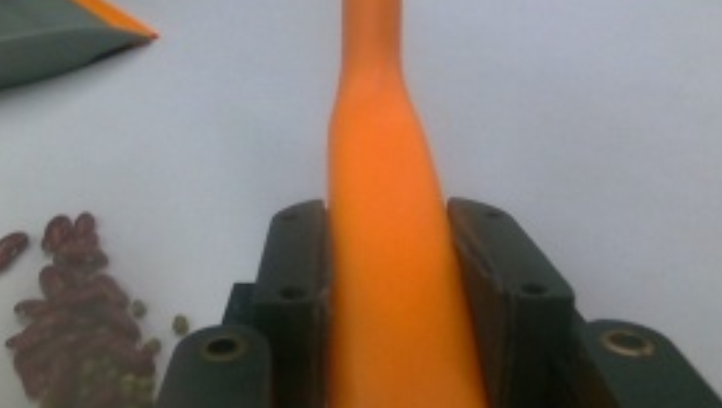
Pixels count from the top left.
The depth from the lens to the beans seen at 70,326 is 175 mm.
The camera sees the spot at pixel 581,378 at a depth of 68 mm.
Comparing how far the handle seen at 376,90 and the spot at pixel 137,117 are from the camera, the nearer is the handle seen at 376,90.
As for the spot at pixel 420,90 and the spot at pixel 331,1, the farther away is the spot at pixel 331,1.
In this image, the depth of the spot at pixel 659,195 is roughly 210 mm.
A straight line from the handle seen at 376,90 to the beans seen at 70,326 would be 124 mm long.
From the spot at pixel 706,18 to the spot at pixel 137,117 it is 270 mm.
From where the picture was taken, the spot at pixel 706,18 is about 298 mm away.
